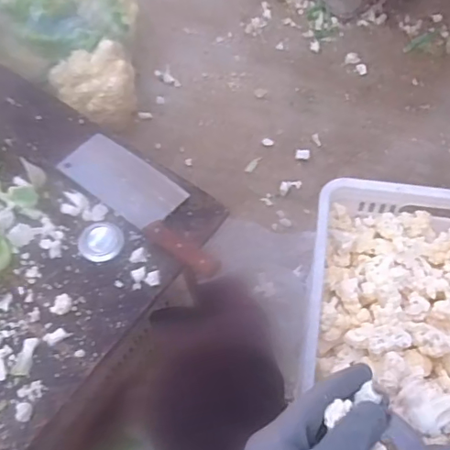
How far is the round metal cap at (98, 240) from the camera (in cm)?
73.0
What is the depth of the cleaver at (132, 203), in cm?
75.4
